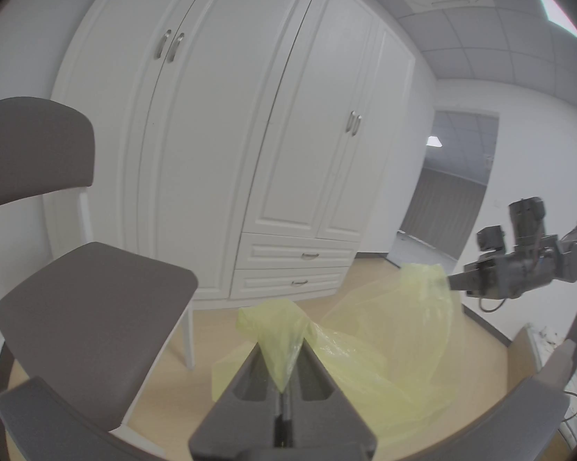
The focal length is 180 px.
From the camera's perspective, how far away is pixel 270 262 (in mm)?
860

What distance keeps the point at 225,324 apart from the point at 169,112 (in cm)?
88.9

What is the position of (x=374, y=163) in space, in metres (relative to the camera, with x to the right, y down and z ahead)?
(0.483, -0.378, 0.933)

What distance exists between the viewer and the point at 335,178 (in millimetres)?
847

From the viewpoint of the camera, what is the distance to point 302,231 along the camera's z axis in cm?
87.9

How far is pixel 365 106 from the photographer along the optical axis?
2.484 ft

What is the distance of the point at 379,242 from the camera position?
7.682 feet

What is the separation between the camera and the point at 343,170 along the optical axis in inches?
33.44

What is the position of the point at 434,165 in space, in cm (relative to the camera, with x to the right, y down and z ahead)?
(511.3, -231.7, 508.7)

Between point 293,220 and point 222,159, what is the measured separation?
0.405 meters

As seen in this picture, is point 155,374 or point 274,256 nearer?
point 155,374

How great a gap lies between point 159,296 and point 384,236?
2.606 metres

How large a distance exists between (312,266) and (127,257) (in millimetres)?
868

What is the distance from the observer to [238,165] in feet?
2.019

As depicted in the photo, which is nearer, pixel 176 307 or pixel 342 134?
pixel 176 307

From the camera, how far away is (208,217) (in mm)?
639

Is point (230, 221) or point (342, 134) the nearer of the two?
point (230, 221)

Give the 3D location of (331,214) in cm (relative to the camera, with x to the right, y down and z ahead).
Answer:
(22.6, -8.6, 92.6)

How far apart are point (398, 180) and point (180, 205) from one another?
2369mm

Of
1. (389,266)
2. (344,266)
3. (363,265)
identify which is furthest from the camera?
(389,266)

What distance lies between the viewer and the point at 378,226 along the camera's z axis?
219.4cm

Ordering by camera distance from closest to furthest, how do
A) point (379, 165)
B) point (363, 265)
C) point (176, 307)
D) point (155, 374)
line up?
point (176, 307) → point (155, 374) → point (379, 165) → point (363, 265)

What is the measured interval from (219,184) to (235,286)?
0.482m
